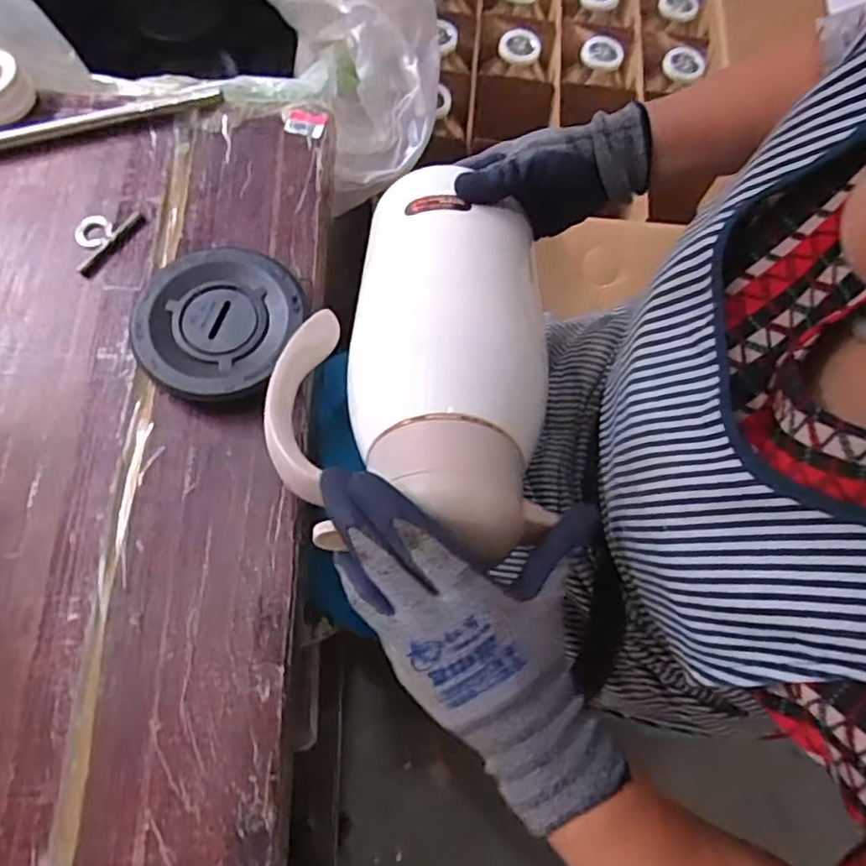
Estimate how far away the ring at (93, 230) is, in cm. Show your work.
Edge pixels: (104, 216), (81, 247)
Physical span: about 3.2 cm
Apparent span = sqrt((104 - 81)^2 + (247 - 216)^2) = 39 px
Focal length: about 630 px
Distance from the camera = focal length * physical span / apparent span = 630 * 3.2 / 39 = 51.7 cm
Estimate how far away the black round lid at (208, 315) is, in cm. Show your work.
Edge pixels: (130, 317), (306, 317)
Physical span: about 13.3 cm
Apparent span = 306 - 130 = 176 px
Distance from the camera = focal length * physical span / apparent span = 630 * 13.3 / 176 = 47.6 cm
